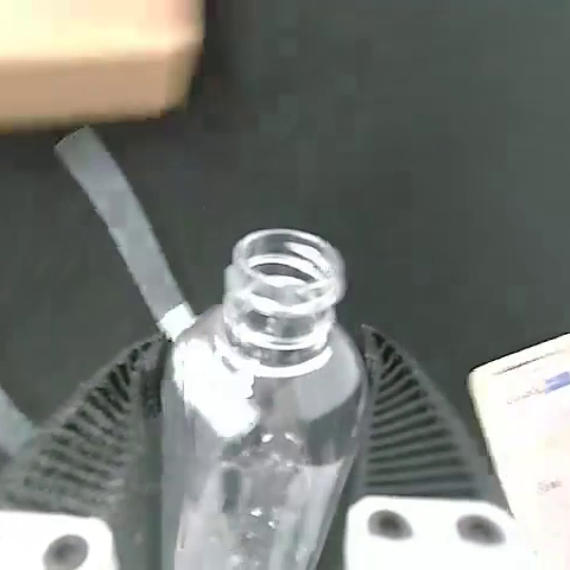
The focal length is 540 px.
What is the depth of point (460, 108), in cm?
28.3
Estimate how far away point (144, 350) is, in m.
0.125
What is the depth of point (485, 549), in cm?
7.3
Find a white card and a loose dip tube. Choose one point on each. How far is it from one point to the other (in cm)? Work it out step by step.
White card: pixel (556, 416), depth ≈ 26.7 cm
Loose dip tube: pixel (118, 226), depth ≈ 23.7 cm
Gap in the image plane ≈ 22.7 cm
Depth gap = 26.7 - 23.7 = 3.0 cm
Total distance = sqrt(gap in the image plane^2 + depth gap^2) = sqrt(22.7^2 + 3.0^2) = 22.9 cm
